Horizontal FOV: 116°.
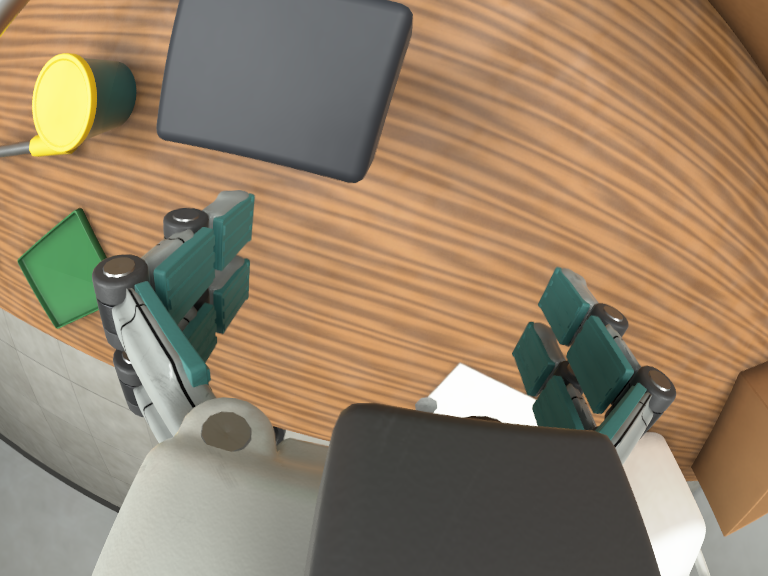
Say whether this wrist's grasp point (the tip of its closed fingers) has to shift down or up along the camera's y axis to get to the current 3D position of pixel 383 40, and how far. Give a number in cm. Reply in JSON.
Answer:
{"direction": "up", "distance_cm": 11.5}

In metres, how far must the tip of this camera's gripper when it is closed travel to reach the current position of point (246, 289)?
0.063

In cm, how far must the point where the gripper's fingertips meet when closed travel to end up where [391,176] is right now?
22.8

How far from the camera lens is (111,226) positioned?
15.44 inches

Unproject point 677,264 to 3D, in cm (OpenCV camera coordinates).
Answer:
(36.6, -2.9, 37.2)

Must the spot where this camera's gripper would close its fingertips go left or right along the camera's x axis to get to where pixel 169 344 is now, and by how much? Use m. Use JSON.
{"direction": "left", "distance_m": 0.046}

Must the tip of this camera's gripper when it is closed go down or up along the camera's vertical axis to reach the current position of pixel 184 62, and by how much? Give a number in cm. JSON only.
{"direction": "up", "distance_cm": 11.8}

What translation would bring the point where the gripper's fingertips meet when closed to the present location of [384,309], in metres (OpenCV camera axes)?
(-0.005, 0.027, 0.276)

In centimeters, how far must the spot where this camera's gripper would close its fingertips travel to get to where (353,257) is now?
25.2

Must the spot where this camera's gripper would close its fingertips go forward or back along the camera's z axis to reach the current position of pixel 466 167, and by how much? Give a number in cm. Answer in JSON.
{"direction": "forward", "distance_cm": 19.4}

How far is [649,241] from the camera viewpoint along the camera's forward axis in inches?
14.25

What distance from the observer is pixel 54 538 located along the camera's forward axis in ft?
7.171

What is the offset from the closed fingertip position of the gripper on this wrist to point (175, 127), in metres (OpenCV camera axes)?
(-0.122, -0.087, 0.026)

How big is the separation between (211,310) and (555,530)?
0.383 ft

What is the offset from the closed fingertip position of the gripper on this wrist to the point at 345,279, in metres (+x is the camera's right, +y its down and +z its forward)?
(-0.047, -0.007, 0.261)

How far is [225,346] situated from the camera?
1.542 feet

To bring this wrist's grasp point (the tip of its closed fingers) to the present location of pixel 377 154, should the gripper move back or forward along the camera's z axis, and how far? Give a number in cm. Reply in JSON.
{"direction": "forward", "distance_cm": 19.3}

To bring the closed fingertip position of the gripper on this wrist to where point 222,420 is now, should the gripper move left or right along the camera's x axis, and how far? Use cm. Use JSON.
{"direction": "left", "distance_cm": 3.0}

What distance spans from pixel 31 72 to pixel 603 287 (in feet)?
2.593

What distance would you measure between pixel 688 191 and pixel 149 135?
61.2cm
